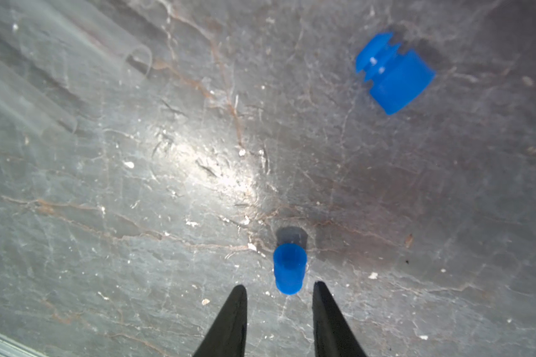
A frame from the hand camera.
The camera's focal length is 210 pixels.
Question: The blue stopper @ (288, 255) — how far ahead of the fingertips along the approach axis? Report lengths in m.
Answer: 0.014 m.

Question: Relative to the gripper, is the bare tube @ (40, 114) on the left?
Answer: Yes.

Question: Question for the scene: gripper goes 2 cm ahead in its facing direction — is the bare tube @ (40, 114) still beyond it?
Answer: Yes.

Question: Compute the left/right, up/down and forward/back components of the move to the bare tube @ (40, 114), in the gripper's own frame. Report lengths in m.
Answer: Left: 0.111 m, up: 0.070 m, forward: 0.037 m.

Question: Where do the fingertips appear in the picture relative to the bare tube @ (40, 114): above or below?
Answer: Below.

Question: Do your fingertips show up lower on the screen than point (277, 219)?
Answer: Yes.

